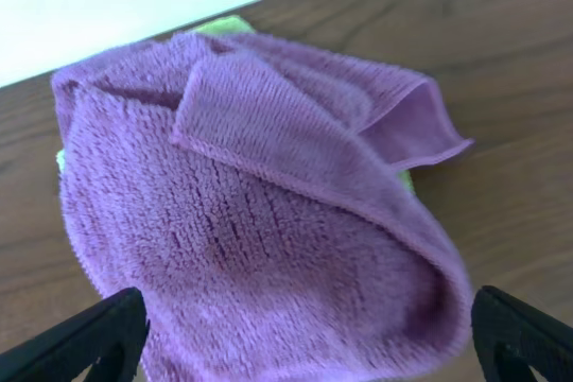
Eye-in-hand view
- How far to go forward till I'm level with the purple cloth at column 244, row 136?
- about 59 millimetres
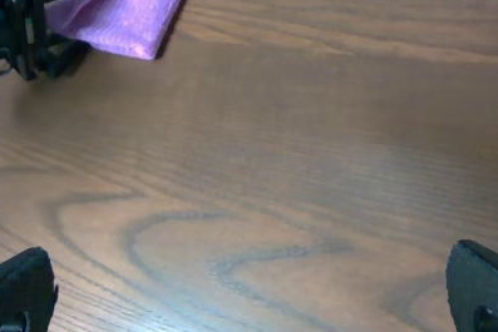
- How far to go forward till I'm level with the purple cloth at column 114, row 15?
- about 400 millimetres
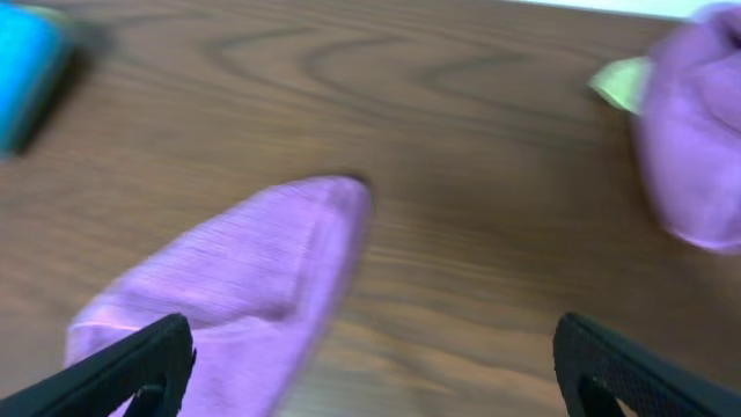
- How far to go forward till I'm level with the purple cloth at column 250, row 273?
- about 151 millimetres
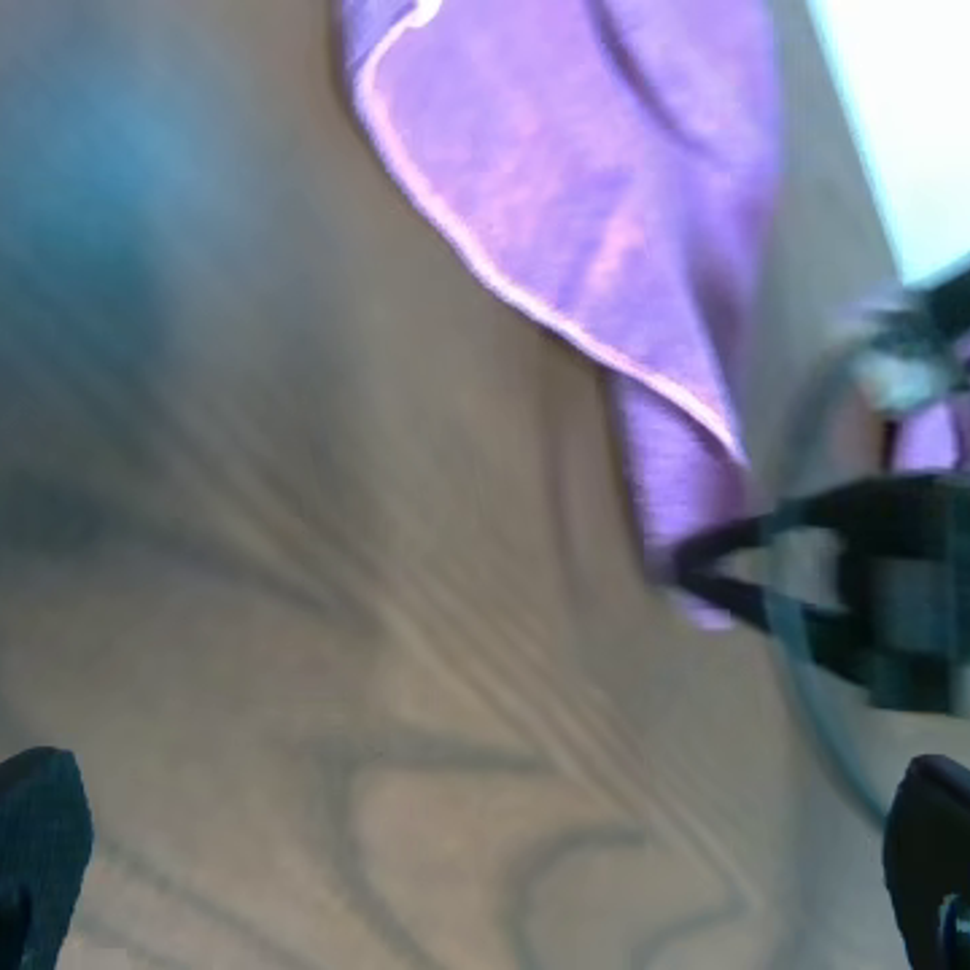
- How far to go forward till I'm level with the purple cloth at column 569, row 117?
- about 264 millimetres
